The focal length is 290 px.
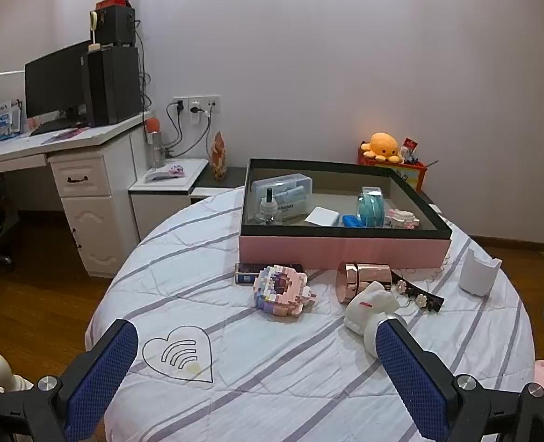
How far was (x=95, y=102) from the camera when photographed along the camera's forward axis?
103.3 cm

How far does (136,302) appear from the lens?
0.904 feet

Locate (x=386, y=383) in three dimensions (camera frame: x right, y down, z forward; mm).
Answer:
(103, 140, 210)

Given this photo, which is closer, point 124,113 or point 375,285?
point 375,285

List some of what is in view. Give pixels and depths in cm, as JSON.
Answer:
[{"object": "pink block toy", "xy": [279, 288], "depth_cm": 28.9}]

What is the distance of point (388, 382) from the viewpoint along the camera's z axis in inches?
8.27

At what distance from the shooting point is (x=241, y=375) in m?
0.216

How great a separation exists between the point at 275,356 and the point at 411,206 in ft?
1.134

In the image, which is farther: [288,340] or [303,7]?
[303,7]

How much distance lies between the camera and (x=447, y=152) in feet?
4.754

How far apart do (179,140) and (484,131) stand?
5.920ft

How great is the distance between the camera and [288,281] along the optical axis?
0.960 ft

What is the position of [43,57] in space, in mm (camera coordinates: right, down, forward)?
(-1239, -948, 1028)

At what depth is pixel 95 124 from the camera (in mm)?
1079

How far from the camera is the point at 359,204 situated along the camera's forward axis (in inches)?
16.75

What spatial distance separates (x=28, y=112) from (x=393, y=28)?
2.085 meters

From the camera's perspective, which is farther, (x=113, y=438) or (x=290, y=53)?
(x=290, y=53)

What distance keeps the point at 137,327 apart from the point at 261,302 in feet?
0.418
